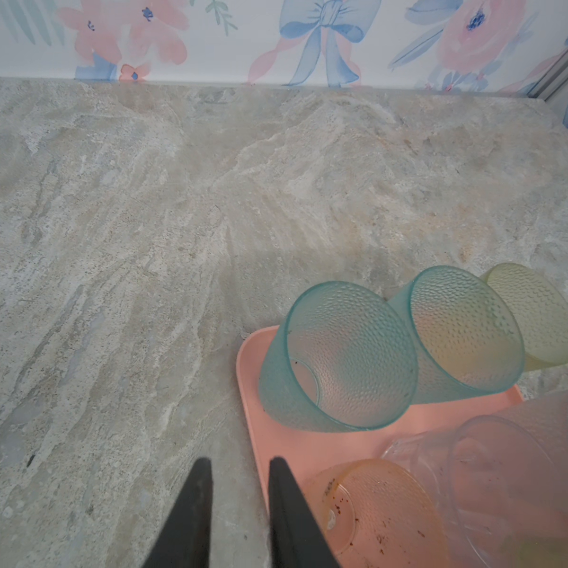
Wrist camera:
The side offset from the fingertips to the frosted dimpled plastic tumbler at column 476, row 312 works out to 15.4 cm to the right.
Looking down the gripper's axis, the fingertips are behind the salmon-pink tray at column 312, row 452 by 11.5 cm.
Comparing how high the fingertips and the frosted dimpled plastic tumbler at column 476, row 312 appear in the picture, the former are lower.
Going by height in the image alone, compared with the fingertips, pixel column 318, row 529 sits lower.
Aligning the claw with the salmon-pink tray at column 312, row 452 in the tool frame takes 5.8 cm to the right and 13.9 cm down.
